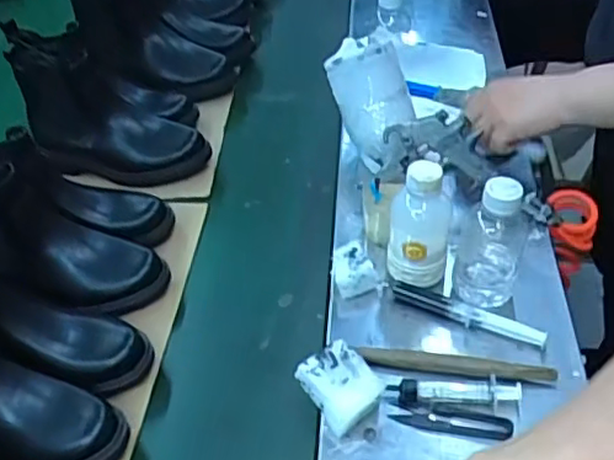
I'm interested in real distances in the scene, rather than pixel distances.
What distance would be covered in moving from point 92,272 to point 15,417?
0.184 m

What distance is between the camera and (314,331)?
696mm

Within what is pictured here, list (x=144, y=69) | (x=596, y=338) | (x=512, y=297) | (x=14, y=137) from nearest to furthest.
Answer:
1. (x=512, y=297)
2. (x=14, y=137)
3. (x=144, y=69)
4. (x=596, y=338)

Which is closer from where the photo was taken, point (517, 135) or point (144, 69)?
point (517, 135)

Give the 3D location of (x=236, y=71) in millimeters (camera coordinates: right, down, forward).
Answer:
(-109, -246, 1068)

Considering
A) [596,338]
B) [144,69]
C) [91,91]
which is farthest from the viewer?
[596,338]

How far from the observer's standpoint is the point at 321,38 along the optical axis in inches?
44.98

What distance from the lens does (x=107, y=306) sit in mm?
740

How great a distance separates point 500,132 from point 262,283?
12.08 inches

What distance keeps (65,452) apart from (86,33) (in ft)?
2.206

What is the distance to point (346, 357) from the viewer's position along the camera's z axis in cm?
59.7

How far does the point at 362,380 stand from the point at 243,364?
0.551 ft

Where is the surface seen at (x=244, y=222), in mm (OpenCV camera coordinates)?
(-77, -10, 843)

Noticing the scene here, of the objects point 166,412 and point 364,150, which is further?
point 364,150

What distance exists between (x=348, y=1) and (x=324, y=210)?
1.711ft

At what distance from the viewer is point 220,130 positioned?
95.9 centimetres

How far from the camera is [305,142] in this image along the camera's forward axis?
907mm

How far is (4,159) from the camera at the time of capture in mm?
713

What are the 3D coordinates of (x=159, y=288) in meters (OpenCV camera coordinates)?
(-0.162, 0.064, 0.753)

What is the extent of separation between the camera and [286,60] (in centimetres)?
110.5

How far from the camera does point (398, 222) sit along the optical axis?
65.7 cm

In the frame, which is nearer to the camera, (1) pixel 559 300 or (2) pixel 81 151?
(1) pixel 559 300

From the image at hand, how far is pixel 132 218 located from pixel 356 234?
0.260 metres
